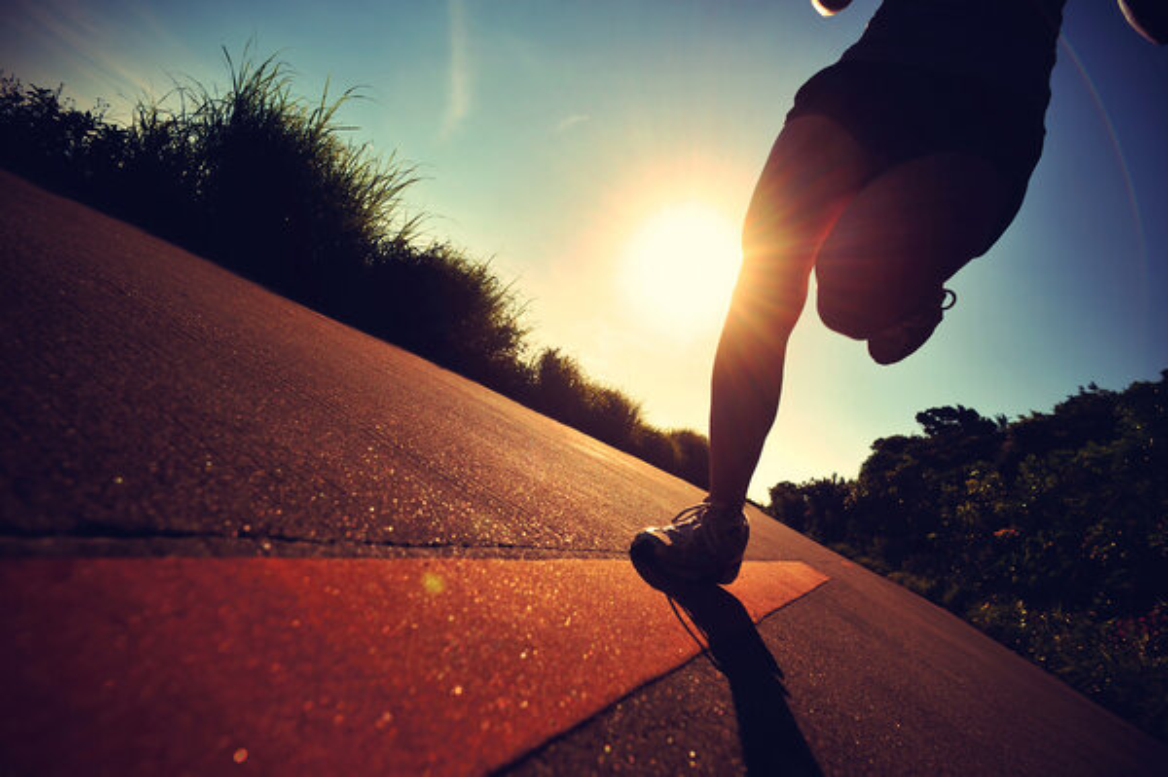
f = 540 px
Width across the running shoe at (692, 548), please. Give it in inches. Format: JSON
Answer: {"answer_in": 4.7}
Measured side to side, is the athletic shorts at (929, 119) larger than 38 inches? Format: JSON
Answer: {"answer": false}
